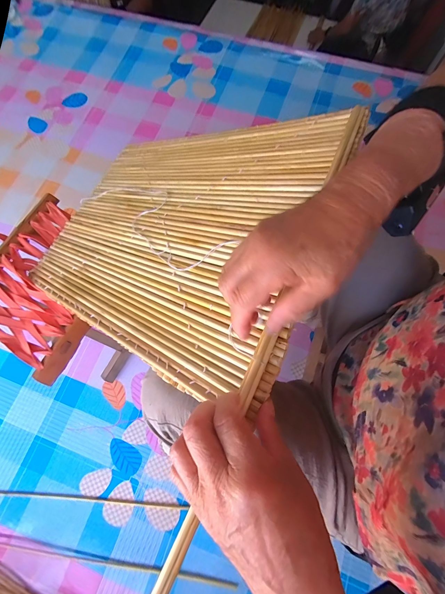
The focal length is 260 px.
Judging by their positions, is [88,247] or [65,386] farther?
[65,386]

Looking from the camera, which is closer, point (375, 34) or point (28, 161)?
point (28, 161)

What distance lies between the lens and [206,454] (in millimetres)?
168

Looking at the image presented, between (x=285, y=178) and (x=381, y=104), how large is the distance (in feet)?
2.622

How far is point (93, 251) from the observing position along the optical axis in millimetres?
419

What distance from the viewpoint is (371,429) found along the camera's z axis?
263 millimetres

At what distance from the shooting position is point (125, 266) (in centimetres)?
37.1

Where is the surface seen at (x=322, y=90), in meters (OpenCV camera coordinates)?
(0.326, -0.674, 0.857)

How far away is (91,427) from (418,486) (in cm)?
64.7

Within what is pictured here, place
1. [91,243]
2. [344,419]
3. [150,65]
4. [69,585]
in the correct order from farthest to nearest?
[150,65], [69,585], [91,243], [344,419]

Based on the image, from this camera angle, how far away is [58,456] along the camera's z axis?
1.983ft

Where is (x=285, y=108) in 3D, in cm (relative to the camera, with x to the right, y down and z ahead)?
(21.7, -64.4, 89.5)

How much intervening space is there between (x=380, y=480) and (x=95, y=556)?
63.3cm

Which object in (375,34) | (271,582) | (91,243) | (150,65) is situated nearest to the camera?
(271,582)

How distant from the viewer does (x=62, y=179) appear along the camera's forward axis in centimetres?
81.0

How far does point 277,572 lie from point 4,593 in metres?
0.739

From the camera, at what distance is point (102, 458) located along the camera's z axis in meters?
0.603

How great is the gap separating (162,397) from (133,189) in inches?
13.88

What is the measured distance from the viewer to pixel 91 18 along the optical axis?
964mm

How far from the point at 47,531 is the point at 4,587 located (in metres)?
0.109

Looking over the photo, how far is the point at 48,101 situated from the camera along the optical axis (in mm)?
871

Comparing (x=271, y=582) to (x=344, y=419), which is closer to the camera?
(x=271, y=582)

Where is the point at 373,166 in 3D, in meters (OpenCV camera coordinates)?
(0.104, -0.090, 0.181)
